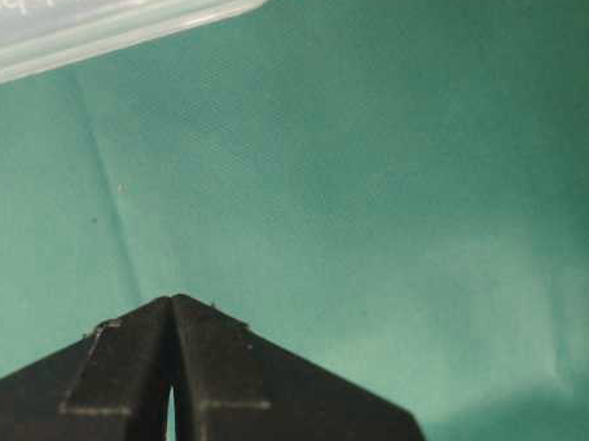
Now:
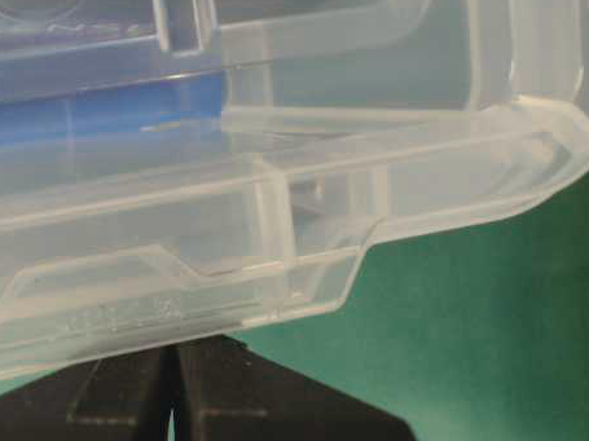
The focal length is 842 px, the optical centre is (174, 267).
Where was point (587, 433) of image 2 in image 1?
out of view
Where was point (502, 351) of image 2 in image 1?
[540, 123]
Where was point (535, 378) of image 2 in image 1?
[581, 149]
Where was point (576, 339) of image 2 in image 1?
out of view
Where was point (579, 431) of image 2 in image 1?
out of view
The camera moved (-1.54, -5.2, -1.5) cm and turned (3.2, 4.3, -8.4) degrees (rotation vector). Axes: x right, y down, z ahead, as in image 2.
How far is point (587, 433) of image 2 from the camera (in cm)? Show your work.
Same point in image 1: out of view, so can't triangulate
Depth ≈ 35.9 cm
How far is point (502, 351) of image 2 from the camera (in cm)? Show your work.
Same point in image 1: (540, 123)
Lens distortion: small
Corrected for the turn = (540, 123) rotated by (-3.2, -4.3, 8.4) degrees = (478, 223)
Shift in y = 223 - 351 = -128 px
Pixels from centre = 223 - 267 = -44 px
Depth = (focal length × move down - pixels from centre × move ahead) / shift = (842 × (-5.2) - (-44) × (-1.5)) / (-128) = (-4378.4 - 66) / (-128) = -4444.4 / (-128) = 34.7 cm
